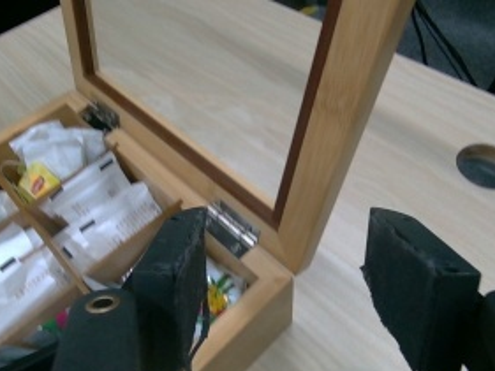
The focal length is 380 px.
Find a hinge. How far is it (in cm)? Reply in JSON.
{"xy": [233, 232], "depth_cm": 21.3}
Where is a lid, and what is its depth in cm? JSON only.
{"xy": [198, 65], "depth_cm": 42.0}
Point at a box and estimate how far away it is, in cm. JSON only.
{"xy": [265, 232], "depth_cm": 19.9}
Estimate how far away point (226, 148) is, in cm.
34.4
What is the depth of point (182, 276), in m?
0.073
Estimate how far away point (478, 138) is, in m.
0.334
